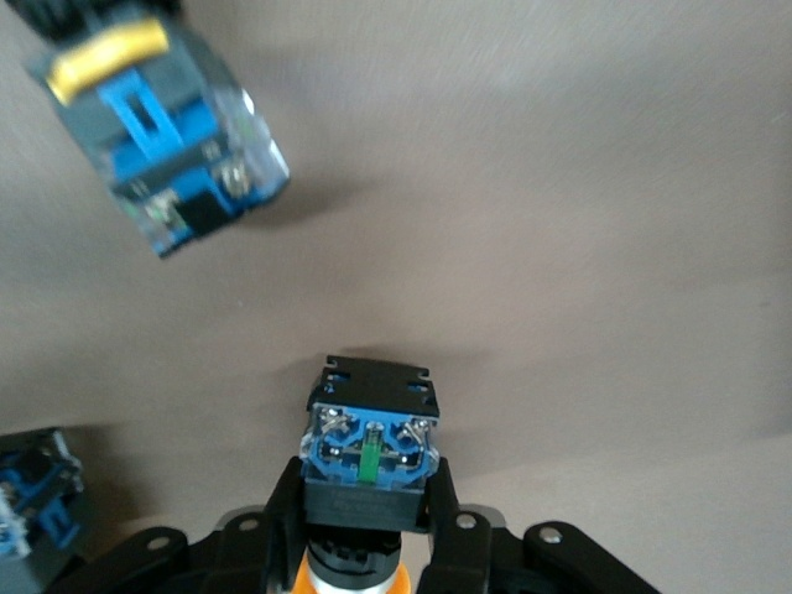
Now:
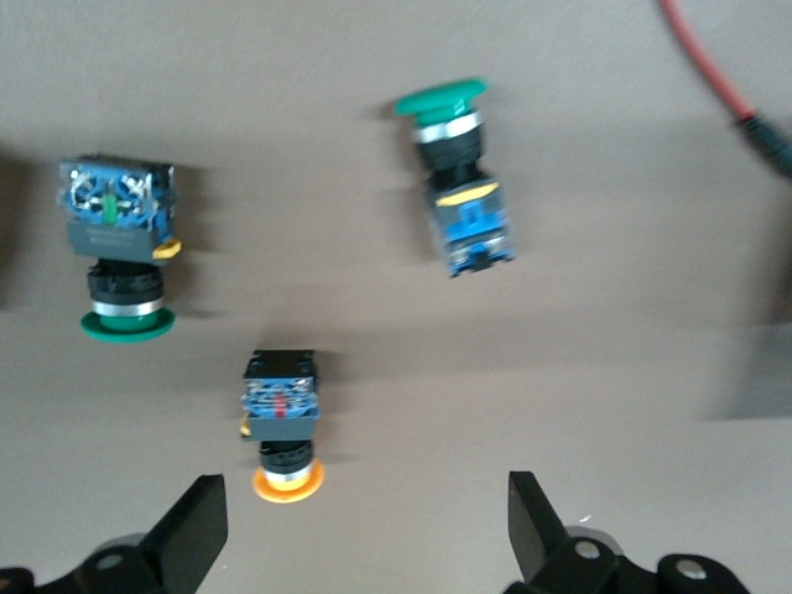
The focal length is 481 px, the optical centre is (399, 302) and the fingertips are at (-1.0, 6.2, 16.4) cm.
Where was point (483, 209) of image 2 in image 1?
[158, 102]
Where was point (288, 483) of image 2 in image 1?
out of view
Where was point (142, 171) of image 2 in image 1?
out of view
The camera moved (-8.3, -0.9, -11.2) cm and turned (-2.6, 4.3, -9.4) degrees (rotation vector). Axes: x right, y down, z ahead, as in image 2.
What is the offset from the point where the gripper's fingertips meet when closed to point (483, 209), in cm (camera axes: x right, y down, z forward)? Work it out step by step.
In image 1: (158, 102)
Lens distortion: small
With the camera's turn undone = (158, 102) rotated by (2.6, -4.3, 9.4) degrees = (146, 25)
Parallax in x = 146 - 483 = -337 px
Pixels from centre = 146 - 399 = -253 px
Depth = (focal length · move right - pixels from centre · move ahead) / parallax = (481 · (-8.3) - (-253) · (-11.2)) / (-337) = (-3992.3 - 2833.6) / (-337) = -6825.9 / (-337) = 20.3 cm
Right of the camera = (x - centre x) · depth / focal length = (483 - 399) · 20.3 / 481 = 3.5 cm
Down from the camera = (y - centre y) · depth / focal length = (209 - 302) · 20.3 / 481 = -3.9 cm
From the fingertips = (right, down, depth) - fingertips = (3.5, -3.9, 20.3) - (-1.0, 6.2, 16.4) = (4.5, -10.1, 3.9) cm
Between the fingers? no
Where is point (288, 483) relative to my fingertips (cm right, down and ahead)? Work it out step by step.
In image 1: out of view, so can't triangulate
Depth by eye ≈ 26.0 cm
Right of the camera = (x - centre x) · depth / focal length = (288 - 399) · 26.0 / 481 = -6.0 cm
Down from the camera = (y - centre y) · depth / focal length = (483 - 302) · 26.0 / 481 = 9.8 cm
From the fingertips = (right, down, depth) - fingertips = (-6.0, 9.8, 26.0) - (-1.0, 6.2, 16.4) = (-5.0, 3.6, 9.6) cm
Between the fingers? no
